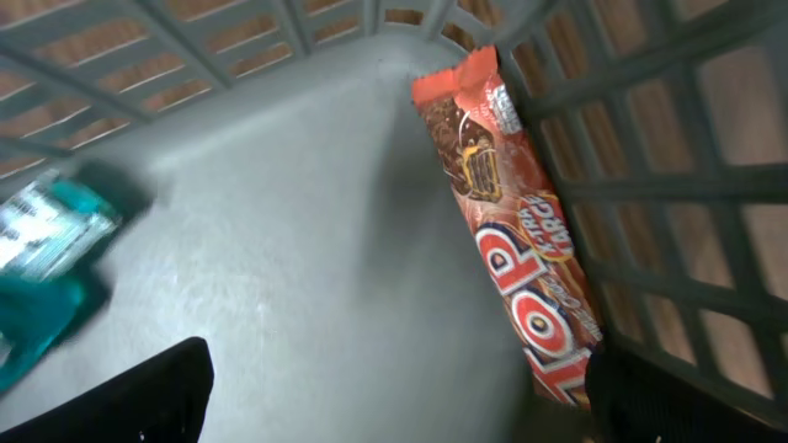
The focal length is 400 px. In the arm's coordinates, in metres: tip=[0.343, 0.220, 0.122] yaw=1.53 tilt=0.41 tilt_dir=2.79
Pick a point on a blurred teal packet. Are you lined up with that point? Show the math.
Blurred teal packet: pixel (49, 246)
Spot straight below the gripper: (368, 279)
Gap right in the image ≈ -0.124 m
Gap up in the image ≈ 0.020 m
Image right, in the arm's axes = (cos(yaw), sin(yaw)) = (cos(1.53), sin(1.53)) = (0.041, 0.999)
Image up, in the arm's axes = (-sin(yaw), cos(yaw)) = (-0.999, 0.041)
Move = gap right * image right + gap up * image up = -0.124 * (0.041, 0.999) + 0.020 * (-0.999, 0.041) = (-0.025, -0.123) m
Target = tip + move = (0.343, 0.220) + (-0.025, -0.123) = (0.318, 0.097) m
Length of the move = sqrt((-0.025)^2 + (-0.123)^2) = 0.126 m
Lined up (within 0.02 m)? 0.126 >= 0.02, so no
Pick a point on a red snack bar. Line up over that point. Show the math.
Red snack bar: pixel (517, 246)
Spot straight below the gripper: (368, 279)
Gap right in the image ≈ 0.063 m
Gap up in the image ≈ 0.019 m
Image right, in the arm's axes = (cos(yaw), sin(yaw)) = (cos(1.53), sin(1.53)) = (0.041, 0.999)
Image up, in the arm's axes = (-sin(yaw), cos(yaw)) = (-0.999, 0.041)
Move = gap right * image right + gap up * image up = 0.063 * (0.041, 0.999) + 0.019 * (-0.999, 0.041) = (-0.016, 0.064) m
Target = tip + move = (0.343, 0.220) + (-0.016, 0.064) = (0.327, 0.284) m
Length of the move = sqrt((-0.016)^2 + 0.064^2) = 0.066 m
Lined up before moving (within 0.02 m)? 0.066 >= 0.02, so no
